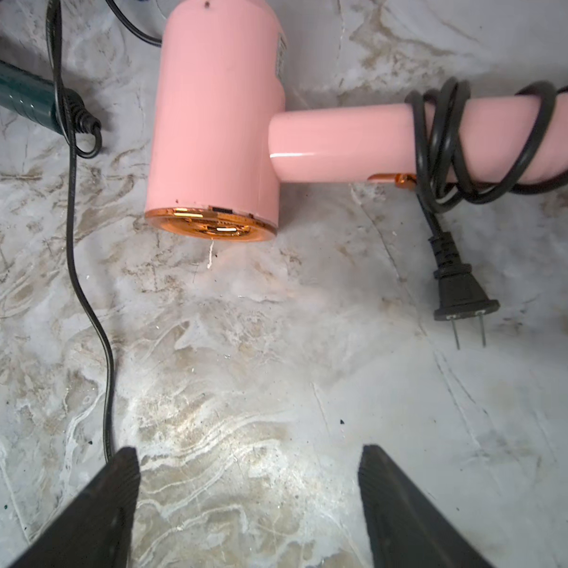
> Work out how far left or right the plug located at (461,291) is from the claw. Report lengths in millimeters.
Right: 106 millimeters.
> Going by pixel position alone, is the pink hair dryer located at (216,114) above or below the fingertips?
Above.
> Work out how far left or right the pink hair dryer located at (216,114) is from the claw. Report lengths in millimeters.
Left: 18 millimeters.
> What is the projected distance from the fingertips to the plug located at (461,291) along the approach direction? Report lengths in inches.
3.2 inches.
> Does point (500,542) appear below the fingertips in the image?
Yes.
